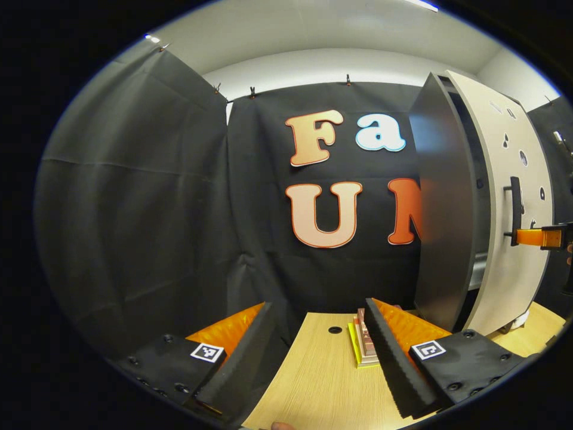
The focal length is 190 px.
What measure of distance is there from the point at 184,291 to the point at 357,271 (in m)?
0.720

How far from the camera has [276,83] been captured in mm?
941

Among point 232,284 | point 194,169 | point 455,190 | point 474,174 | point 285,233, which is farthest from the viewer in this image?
point 285,233

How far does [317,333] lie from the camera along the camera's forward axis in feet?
2.132

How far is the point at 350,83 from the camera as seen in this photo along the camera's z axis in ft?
2.608

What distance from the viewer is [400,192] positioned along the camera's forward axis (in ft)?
2.298

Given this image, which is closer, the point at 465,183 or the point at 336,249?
the point at 465,183

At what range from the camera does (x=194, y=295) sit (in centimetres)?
56.5

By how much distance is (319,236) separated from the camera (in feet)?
2.769

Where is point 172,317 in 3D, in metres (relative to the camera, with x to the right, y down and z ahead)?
(-0.374, 0.350, 0.436)

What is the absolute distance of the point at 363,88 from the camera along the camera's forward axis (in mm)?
782

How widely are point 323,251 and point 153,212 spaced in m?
0.708

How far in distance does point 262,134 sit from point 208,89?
0.430 metres

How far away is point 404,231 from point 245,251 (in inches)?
29.26

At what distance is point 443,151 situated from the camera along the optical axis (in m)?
0.355

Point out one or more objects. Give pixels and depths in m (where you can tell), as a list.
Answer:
- grey cabinet (443, 203): 0.405 m
- wooden table (311, 388)

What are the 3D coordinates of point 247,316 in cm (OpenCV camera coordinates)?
(-3.2, 8.5, 12.2)
